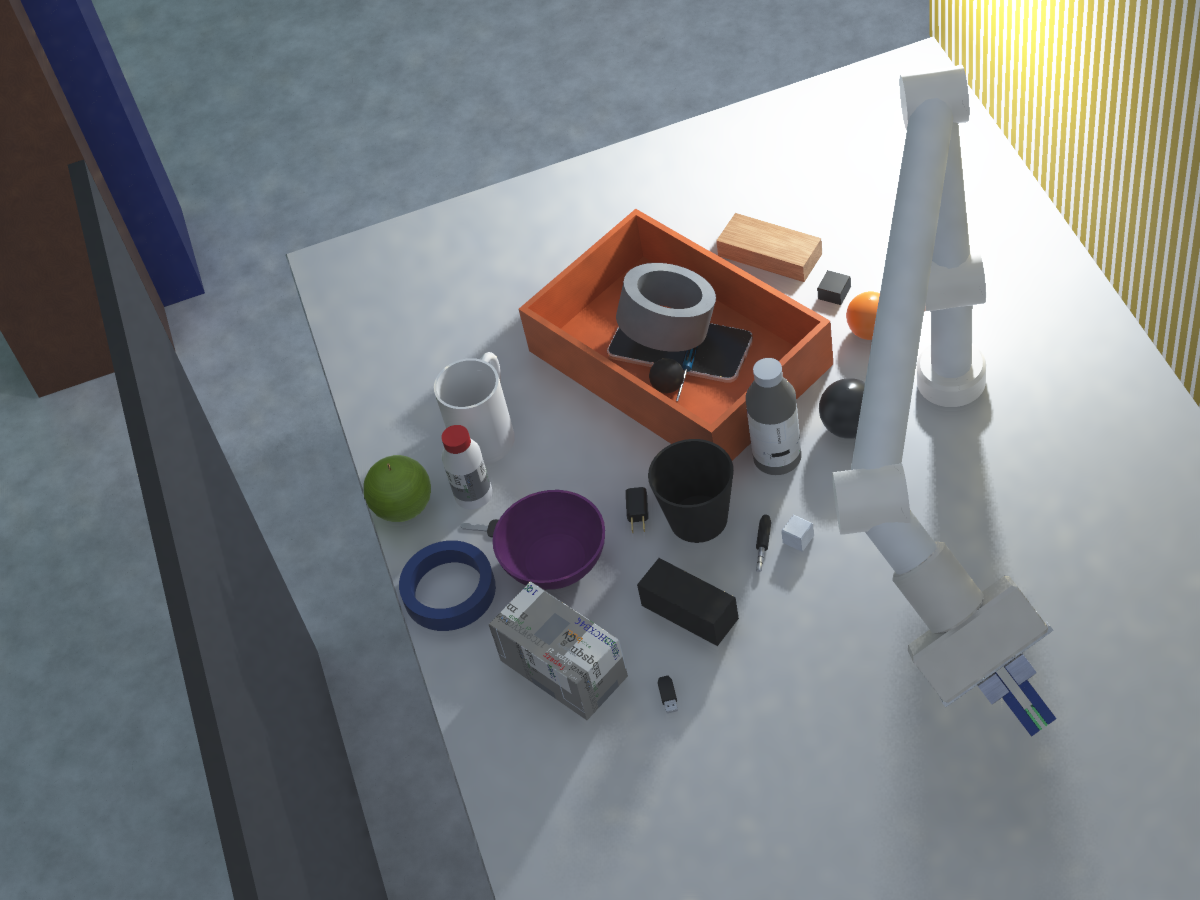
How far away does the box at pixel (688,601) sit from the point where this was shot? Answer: Approximately 200 centimetres
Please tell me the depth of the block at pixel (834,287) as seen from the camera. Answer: Approximately 227 centimetres
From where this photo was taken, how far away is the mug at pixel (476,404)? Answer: Approximately 213 centimetres
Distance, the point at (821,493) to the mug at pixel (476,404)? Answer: Approximately 39 centimetres
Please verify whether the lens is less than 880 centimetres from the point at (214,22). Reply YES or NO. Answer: YES
